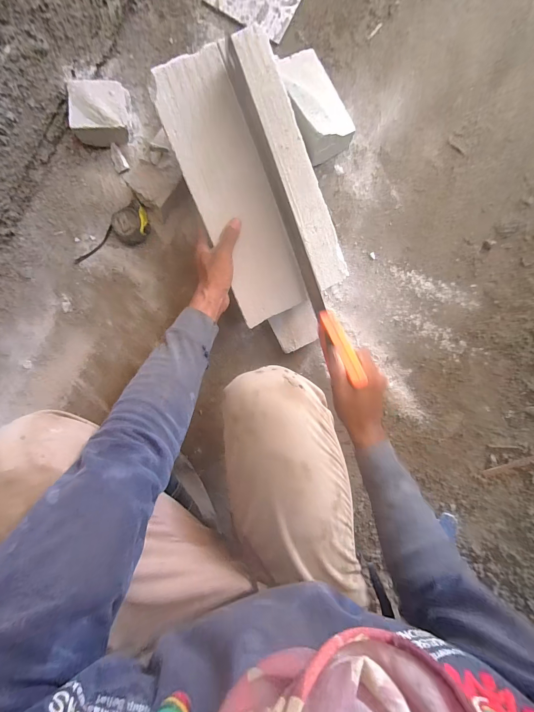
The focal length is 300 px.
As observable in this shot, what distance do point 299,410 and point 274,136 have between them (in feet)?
1.400

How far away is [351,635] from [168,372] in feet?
1.061

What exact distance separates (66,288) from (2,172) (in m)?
0.243

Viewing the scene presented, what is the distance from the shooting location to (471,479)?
2.267 feet

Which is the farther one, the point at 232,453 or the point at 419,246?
the point at 419,246

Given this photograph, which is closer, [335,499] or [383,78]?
[335,499]

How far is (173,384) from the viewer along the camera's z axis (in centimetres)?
39.2

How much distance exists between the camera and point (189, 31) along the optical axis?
2.166 ft

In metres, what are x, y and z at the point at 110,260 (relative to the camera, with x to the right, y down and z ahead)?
(-0.365, -0.223, 0.701)

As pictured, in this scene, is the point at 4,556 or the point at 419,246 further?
the point at 419,246

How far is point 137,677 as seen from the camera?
19.6 centimetres

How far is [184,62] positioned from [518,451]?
3.202 feet

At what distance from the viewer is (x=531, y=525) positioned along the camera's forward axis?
611 millimetres

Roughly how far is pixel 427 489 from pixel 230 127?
0.828 meters

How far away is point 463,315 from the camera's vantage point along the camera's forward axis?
2.237ft

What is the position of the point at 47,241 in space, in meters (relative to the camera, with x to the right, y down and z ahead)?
(-0.509, -0.267, 0.697)

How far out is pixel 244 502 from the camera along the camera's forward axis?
15.35 inches

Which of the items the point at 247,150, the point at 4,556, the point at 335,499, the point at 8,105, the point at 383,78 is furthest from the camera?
the point at 383,78

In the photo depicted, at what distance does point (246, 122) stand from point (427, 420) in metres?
0.691

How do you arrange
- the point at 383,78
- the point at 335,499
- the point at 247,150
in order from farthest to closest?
the point at 383,78
the point at 247,150
the point at 335,499

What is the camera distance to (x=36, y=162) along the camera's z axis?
2.148ft

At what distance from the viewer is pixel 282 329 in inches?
24.51

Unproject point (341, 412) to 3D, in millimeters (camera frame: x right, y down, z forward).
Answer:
(109, 83, 437)
